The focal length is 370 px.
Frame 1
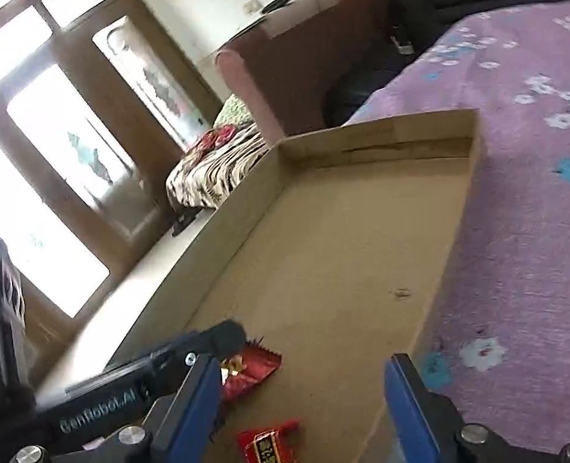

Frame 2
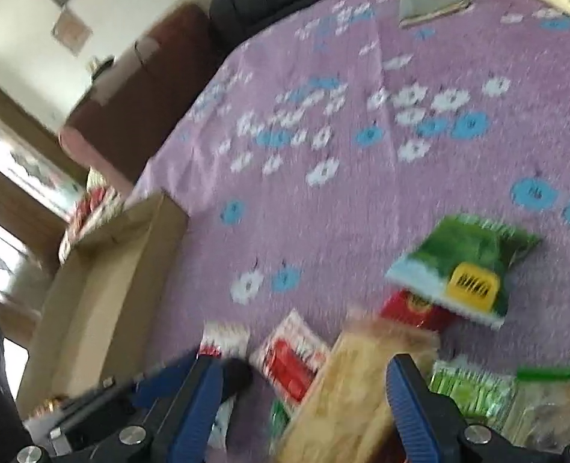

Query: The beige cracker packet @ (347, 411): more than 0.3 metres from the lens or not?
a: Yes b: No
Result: b
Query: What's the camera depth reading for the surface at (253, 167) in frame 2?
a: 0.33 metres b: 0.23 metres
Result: a
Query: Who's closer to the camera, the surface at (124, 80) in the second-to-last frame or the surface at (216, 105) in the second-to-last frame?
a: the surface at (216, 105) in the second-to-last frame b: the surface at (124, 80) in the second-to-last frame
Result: b
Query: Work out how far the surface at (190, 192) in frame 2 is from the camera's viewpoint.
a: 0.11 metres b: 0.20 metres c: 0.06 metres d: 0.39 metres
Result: d
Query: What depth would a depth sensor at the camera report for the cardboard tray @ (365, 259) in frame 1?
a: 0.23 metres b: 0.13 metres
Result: a
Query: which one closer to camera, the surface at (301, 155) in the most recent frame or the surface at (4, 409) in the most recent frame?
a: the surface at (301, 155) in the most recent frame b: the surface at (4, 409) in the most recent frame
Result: b
